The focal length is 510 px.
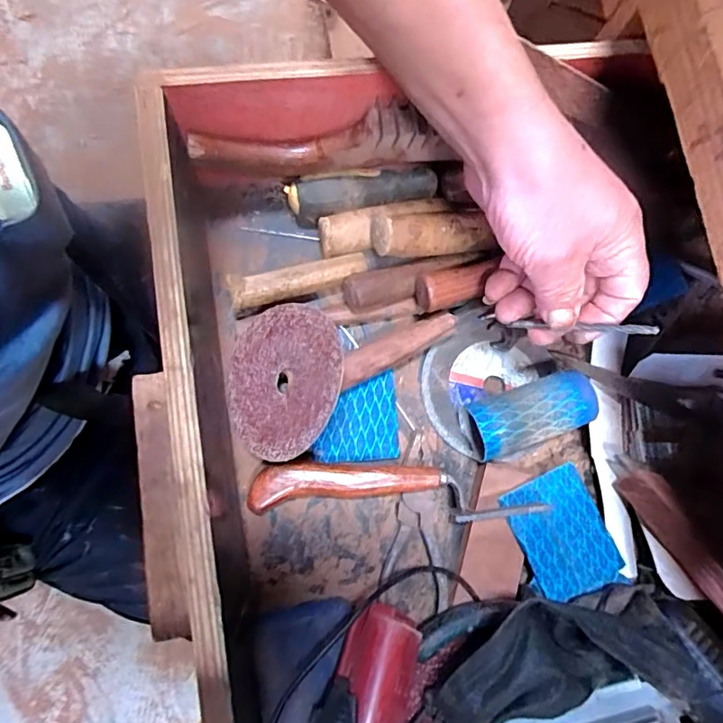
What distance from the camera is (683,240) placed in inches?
15.84

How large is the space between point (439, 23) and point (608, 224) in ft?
0.40

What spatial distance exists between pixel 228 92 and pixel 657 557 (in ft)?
1.27

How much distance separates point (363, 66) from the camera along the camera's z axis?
0.908ft

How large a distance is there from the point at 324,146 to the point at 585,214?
0.16 meters

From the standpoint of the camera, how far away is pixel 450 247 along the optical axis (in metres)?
0.34

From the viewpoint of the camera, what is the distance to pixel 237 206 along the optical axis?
368mm

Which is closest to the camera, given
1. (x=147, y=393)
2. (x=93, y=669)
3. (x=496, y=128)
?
(x=496, y=128)

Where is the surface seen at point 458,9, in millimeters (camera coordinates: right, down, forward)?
(42, -152, 219)

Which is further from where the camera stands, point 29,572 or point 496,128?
point 29,572

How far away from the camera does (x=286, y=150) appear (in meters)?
0.32

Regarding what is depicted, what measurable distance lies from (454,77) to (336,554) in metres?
0.28

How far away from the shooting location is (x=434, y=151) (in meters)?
0.33

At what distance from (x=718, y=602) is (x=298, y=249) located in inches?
14.06

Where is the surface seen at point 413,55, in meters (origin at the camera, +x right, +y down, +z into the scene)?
(0.024, -0.144, 0.238)

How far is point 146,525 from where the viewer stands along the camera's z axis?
25.2 centimetres

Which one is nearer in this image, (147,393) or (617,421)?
(147,393)

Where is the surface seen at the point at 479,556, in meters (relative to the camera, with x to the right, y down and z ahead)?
(0.076, 0.126, 0.327)

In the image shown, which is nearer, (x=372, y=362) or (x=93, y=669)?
(x=372, y=362)

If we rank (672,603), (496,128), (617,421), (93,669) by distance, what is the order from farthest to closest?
1. (93,669)
2. (617,421)
3. (672,603)
4. (496,128)

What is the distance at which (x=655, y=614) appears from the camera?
0.30 m

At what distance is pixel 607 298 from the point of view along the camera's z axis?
0.29 meters

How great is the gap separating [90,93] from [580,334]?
38.15 inches
